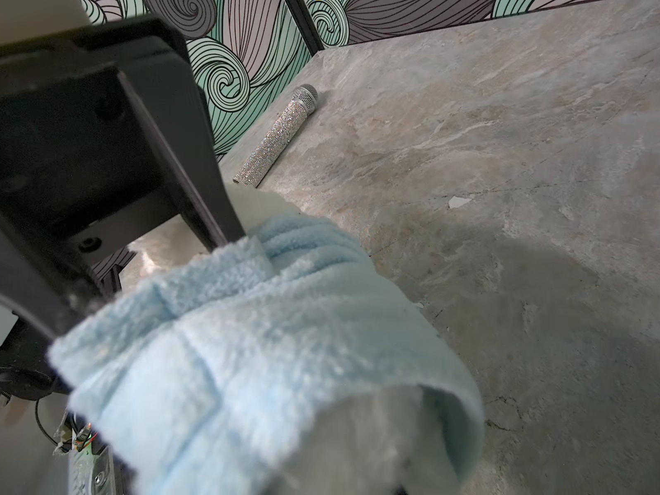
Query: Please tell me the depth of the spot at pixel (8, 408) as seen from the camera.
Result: 50.8 cm
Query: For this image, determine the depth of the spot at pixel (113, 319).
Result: 5.5 cm
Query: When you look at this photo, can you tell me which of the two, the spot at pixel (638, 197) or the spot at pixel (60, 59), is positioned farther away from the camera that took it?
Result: The spot at pixel (638, 197)
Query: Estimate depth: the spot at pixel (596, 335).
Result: 19.3 cm
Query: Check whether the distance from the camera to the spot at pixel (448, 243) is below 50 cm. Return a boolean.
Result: True
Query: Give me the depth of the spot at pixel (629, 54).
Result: 29.2 cm
